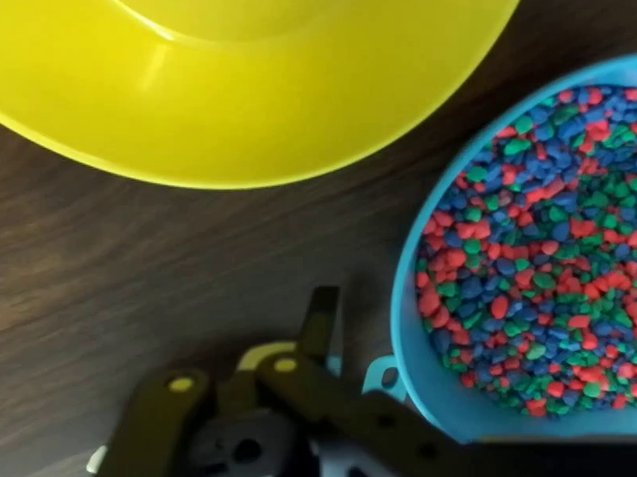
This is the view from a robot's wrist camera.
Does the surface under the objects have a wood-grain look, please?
Yes, the surface is dark brown with a visible wood grain.
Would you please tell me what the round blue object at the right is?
It is a bowl-like container with a small loop on its side.
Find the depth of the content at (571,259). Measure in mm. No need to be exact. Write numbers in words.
Two hundred thirty-five millimetres
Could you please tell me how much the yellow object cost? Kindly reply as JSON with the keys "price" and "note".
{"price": null, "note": "Sorry, the price can't be told from the photo."}
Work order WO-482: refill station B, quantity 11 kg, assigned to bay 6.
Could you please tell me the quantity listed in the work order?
It is 11 kg.
